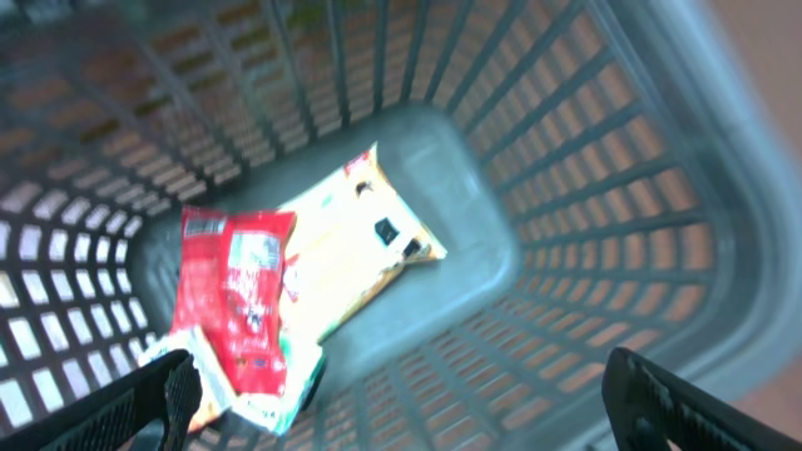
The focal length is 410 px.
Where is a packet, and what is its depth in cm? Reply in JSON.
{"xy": [360, 236], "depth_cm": 37.9}
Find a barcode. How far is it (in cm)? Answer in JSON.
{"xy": [198, 226], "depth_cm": 37.2}
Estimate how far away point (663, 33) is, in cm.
19.7
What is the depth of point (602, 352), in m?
0.226
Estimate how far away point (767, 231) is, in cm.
19.0
